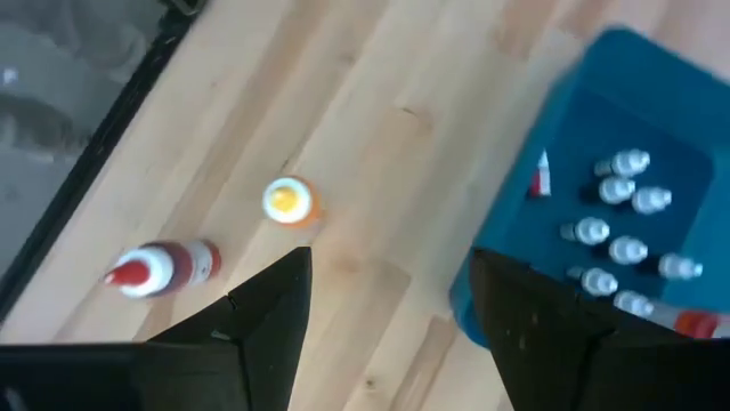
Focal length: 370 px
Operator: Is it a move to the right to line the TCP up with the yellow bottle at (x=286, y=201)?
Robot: No
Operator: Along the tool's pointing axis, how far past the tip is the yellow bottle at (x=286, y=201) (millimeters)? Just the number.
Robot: 106
